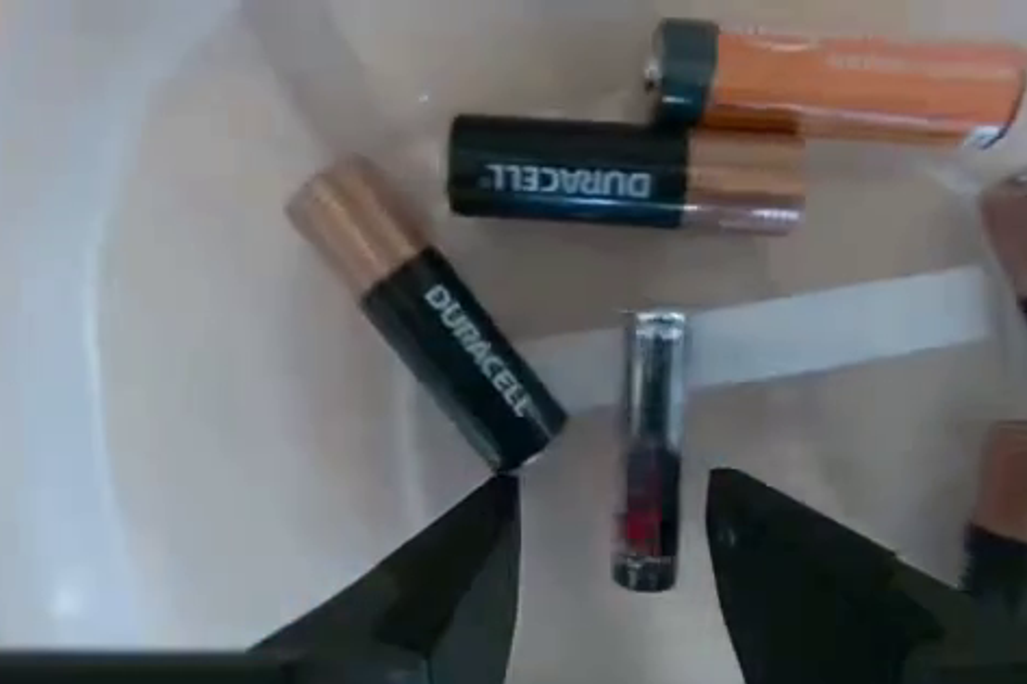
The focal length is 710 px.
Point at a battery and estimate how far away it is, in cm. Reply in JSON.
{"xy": [537, 170], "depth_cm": 10.0}
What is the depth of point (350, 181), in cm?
10.5
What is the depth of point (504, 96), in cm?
10.8
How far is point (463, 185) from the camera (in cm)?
10.1
